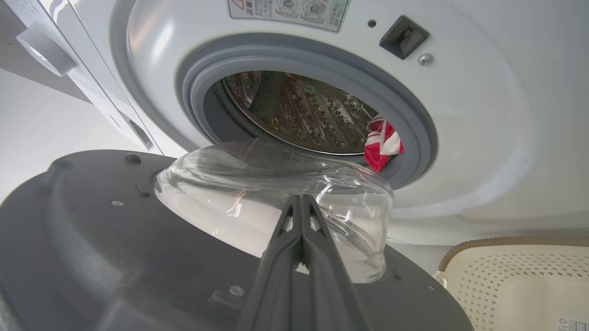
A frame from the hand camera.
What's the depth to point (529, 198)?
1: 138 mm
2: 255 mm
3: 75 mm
2

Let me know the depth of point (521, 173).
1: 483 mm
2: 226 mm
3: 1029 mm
2

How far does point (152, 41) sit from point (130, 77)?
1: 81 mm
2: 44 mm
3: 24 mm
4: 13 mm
1

